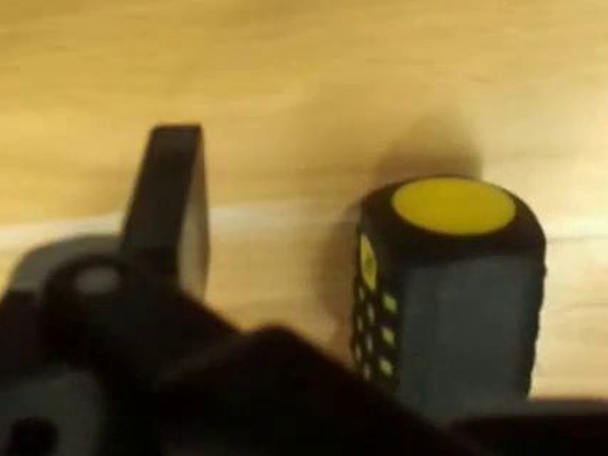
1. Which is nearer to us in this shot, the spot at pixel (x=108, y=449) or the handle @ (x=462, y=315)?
The spot at pixel (x=108, y=449)
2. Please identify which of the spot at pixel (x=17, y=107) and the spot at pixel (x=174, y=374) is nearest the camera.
The spot at pixel (x=174, y=374)
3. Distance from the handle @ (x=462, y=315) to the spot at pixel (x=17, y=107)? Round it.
About 3 in
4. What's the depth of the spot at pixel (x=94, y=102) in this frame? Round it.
About 7 in
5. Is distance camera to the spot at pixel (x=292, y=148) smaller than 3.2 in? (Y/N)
N
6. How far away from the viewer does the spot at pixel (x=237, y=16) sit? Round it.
About 7 in
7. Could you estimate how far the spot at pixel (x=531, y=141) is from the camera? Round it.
About 8 in
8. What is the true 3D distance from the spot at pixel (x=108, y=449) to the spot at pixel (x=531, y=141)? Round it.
About 4 in
